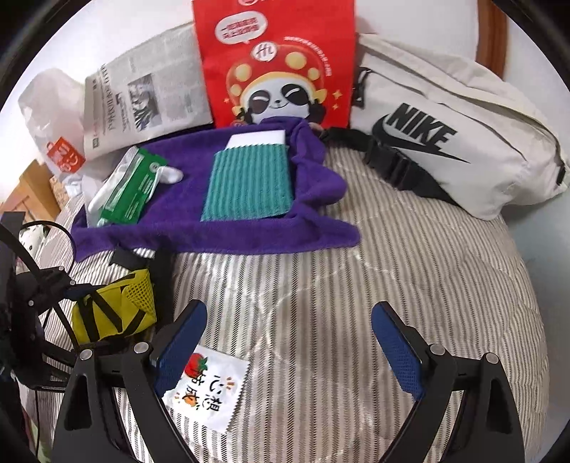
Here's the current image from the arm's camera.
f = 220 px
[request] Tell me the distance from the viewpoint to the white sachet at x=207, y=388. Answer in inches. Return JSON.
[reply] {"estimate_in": 5.3}
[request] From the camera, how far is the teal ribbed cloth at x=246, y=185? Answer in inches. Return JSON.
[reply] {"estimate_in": 8.1}
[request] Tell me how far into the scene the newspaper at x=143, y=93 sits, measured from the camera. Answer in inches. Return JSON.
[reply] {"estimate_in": 9.9}
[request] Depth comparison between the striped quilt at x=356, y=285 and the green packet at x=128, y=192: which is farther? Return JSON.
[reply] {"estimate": "green packet"}
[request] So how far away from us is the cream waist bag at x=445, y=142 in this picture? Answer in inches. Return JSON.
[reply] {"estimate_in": 7.7}
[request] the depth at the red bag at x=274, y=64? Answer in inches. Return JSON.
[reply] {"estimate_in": 9.4}
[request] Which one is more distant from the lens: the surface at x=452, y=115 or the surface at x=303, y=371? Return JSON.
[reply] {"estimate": "surface at x=452, y=115"}
